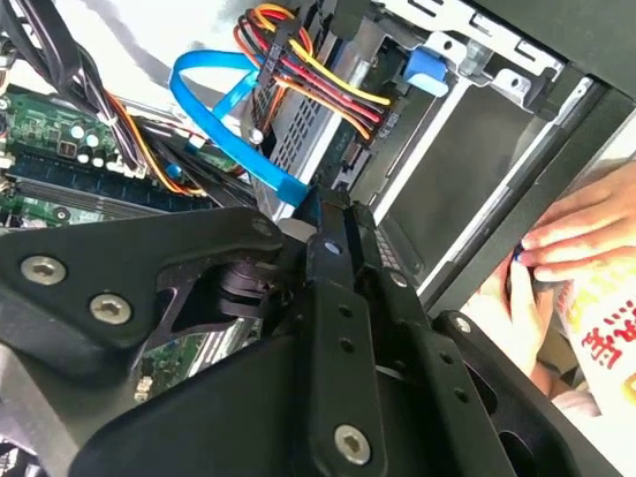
(1) the depth at the spot at pixel x=280, y=172? Round it. Tell me briefly.
Solution: Around 15cm.
(2) the depth at the spot at pixel x=258, y=446? Round it. Tell me briefly.
Solution: Around 6cm.
(3) the depth at the spot at pixel x=531, y=80? Round it. Tell me briefly.
Solution: Around 18cm.
(4) the depth at the spot at pixel x=7, y=187? Round it. Tell me briefly.
Solution: Around 29cm.
(5) the depth at the spot at pixel x=195, y=393? Round it. Tell me briefly.
Solution: Around 7cm.
(6) the depth at the spot at pixel x=239, y=33? Round it. Tell me briefly.
Solution: Around 17cm.
